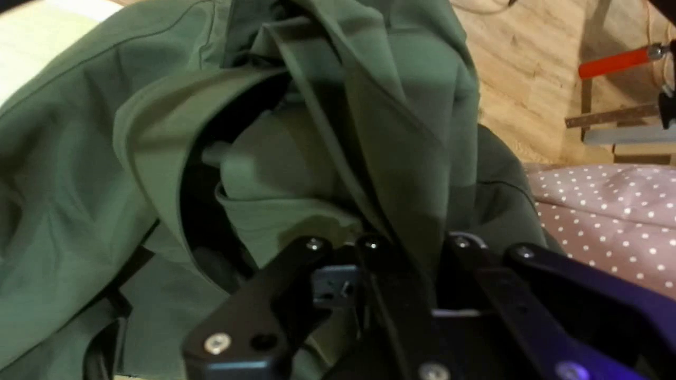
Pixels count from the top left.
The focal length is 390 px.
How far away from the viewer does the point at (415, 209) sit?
0.13 m

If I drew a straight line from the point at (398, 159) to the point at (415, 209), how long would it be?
0.02 m

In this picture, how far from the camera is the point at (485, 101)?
1.23 m

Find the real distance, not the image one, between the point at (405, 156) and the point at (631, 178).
0.39 m

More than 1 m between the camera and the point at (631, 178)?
no

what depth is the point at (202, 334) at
0.09 m

